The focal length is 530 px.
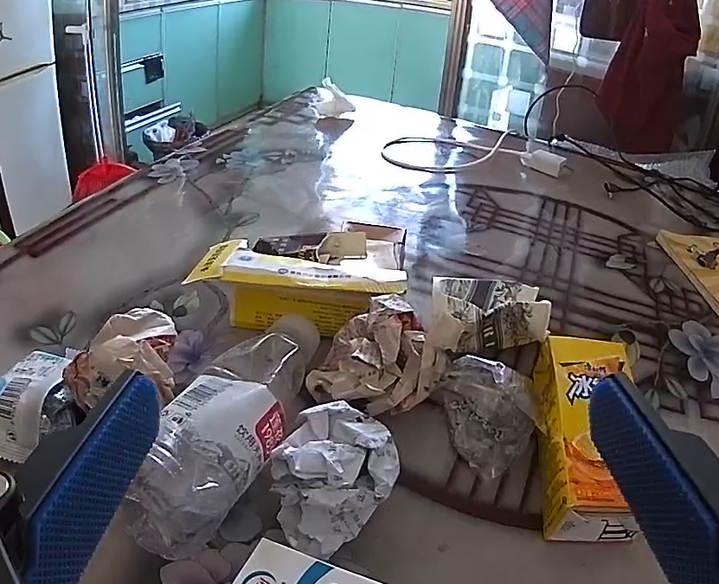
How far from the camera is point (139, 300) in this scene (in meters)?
0.384

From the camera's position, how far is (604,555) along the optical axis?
239mm

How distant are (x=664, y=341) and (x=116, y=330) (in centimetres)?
40.0

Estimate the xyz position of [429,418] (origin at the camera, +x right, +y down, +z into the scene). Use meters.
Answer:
(0.042, 0.078, 0.319)

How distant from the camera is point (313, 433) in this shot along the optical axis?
253mm

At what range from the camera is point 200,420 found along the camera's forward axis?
0.745ft

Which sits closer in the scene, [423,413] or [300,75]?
[423,413]

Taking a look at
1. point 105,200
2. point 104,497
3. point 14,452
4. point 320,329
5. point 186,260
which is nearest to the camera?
point 104,497

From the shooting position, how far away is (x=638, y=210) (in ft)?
1.914

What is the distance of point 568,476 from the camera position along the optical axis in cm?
24.1

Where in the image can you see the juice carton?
(580,435)

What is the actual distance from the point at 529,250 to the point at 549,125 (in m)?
0.857

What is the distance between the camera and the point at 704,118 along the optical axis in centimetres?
102.4

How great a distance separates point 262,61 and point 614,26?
7.865 feet

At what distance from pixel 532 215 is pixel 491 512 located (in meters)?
0.365

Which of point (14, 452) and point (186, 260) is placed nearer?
point (14, 452)

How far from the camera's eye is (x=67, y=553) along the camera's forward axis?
0.071 metres

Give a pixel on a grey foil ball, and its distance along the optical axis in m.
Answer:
(334, 465), 0.228 m

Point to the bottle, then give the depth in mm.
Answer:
[217, 444], 222 mm

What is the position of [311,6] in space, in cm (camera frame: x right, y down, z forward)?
(-27.9, -156.7, 263.3)
